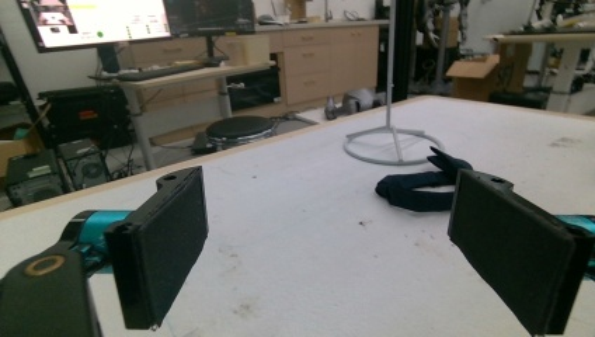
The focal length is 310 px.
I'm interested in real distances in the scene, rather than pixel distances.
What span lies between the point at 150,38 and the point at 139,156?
94.3 centimetres

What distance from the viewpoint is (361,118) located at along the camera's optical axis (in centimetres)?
57.6

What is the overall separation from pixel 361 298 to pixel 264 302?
0.064m

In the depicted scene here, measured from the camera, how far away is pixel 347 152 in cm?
42.7

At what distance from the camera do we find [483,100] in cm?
205.7

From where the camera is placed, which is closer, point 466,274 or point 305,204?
point 466,274

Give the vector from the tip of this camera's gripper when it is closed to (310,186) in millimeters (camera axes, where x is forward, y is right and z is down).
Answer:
(233, 5, 12)

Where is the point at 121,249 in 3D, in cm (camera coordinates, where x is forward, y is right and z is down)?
(6.1, -3.5, 1.6)

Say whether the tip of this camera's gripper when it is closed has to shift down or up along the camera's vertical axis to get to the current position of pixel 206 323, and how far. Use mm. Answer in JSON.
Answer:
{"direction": "down", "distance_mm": 89}

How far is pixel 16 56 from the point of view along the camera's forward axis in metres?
2.270

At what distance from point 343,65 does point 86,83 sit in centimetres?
237.3

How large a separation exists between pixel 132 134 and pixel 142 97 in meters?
0.388

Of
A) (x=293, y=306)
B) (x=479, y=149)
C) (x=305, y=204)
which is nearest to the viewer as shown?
(x=293, y=306)

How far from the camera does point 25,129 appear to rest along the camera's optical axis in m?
1.955

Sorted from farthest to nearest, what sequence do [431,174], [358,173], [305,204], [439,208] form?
[358,173] → [431,174] → [305,204] → [439,208]

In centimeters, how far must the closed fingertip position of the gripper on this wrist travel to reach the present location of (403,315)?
12.2

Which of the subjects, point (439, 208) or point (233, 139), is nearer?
point (439, 208)

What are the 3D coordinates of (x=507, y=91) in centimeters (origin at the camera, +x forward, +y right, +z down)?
(203.2, 140.9, -51.4)

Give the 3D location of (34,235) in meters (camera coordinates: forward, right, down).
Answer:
(0.288, -0.251, 0.064)

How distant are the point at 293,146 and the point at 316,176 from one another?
0.109m

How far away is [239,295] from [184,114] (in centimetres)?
186.8

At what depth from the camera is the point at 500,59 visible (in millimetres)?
1998

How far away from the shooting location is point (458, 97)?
85.47 inches

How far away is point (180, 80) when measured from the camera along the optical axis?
136.8cm

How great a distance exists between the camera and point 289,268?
0.228 m

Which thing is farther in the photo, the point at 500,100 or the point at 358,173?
the point at 500,100

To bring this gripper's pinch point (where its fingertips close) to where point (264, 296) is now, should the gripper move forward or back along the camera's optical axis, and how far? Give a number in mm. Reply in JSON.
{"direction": "forward", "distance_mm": 92}
